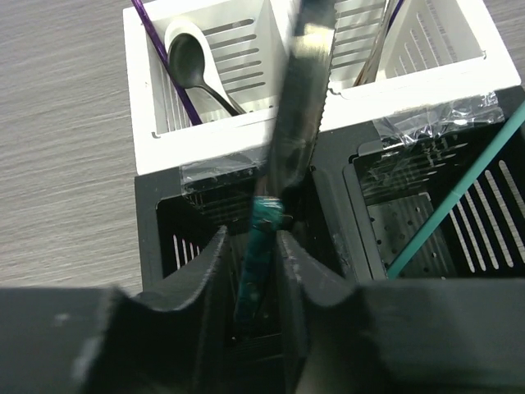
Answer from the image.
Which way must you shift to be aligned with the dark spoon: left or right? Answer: Left
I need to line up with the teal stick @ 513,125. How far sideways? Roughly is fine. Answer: 11 cm to the right
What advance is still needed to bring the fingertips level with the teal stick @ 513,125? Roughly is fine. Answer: About 3 cm
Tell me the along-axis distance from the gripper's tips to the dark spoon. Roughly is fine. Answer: About 10 cm
